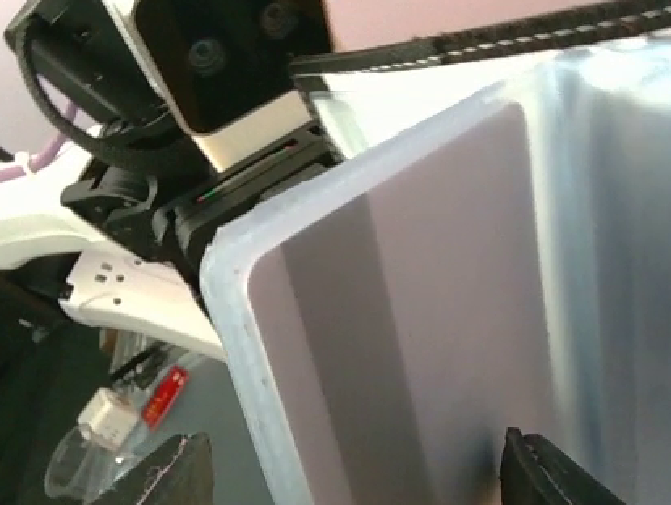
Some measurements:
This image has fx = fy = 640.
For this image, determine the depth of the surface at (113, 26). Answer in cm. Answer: 20.4
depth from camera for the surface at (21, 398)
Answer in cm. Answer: 360.0
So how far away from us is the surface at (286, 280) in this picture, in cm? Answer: 6.5
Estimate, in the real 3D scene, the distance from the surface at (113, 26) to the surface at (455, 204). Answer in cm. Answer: 16.2
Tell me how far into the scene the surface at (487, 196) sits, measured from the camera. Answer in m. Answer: 0.088
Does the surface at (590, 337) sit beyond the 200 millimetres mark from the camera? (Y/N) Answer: N
